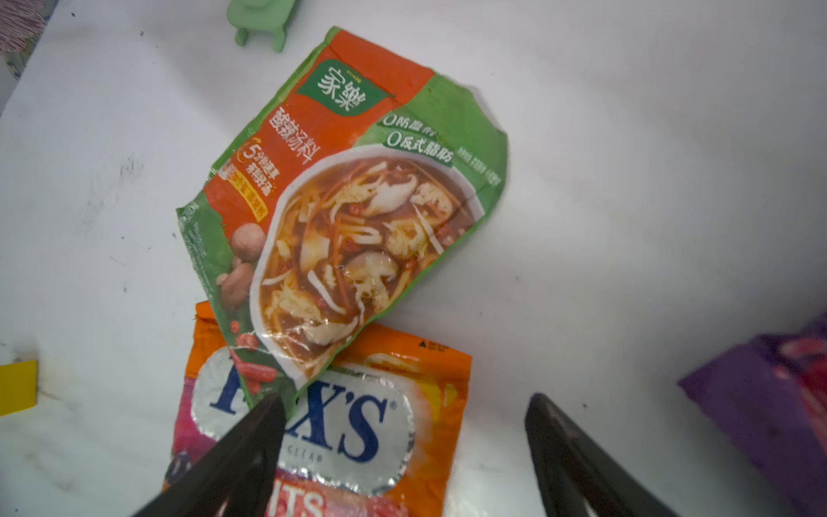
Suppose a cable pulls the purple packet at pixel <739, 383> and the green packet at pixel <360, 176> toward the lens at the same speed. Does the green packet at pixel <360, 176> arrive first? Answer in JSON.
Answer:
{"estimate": "no"}
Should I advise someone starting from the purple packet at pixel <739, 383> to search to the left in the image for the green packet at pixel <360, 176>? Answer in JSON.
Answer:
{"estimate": "yes"}
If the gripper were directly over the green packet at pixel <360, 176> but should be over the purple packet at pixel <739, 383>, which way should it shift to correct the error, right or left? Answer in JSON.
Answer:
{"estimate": "right"}
